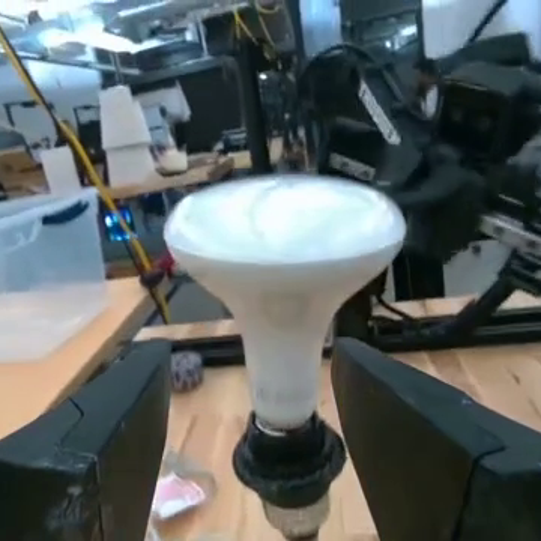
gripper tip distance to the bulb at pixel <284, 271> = 2.4 in
